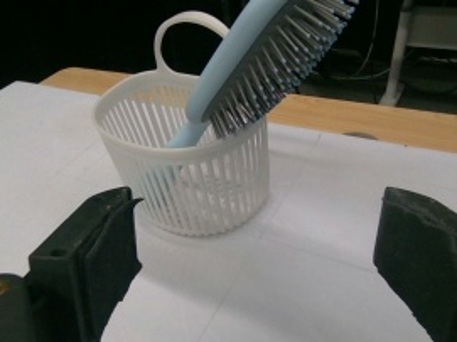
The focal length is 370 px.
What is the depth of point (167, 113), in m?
0.34
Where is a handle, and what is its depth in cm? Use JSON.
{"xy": [201, 19], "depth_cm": 25.6}
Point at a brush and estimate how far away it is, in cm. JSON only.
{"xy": [279, 41], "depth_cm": 18.2}
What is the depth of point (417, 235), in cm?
8.3
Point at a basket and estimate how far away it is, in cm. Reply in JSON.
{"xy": [201, 184], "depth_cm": 24.8}
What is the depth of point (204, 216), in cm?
27.3
